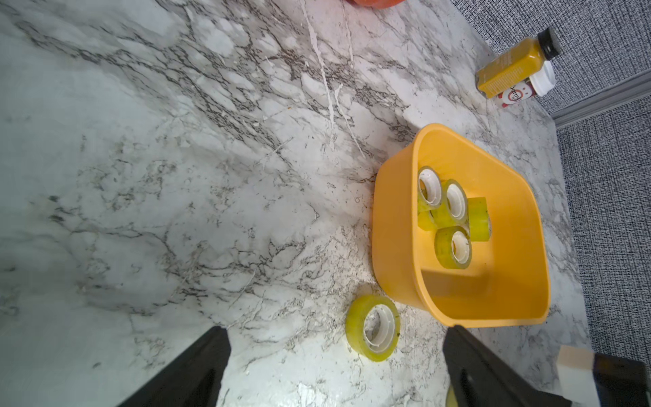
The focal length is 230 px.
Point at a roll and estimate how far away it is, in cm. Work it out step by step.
Pixel: (374, 318)
Edge pixels: (345, 324), (399, 331)
Apparent size = √((399 - 345)² + (331 - 324)²) = 54 px
Real size ≈ 4.8 cm
Depth = focal length · real size / apparent size = 230 · 4.8 / 54 = 20.4 cm
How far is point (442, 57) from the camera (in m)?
0.354
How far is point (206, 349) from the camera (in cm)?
8.2
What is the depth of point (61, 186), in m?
0.119
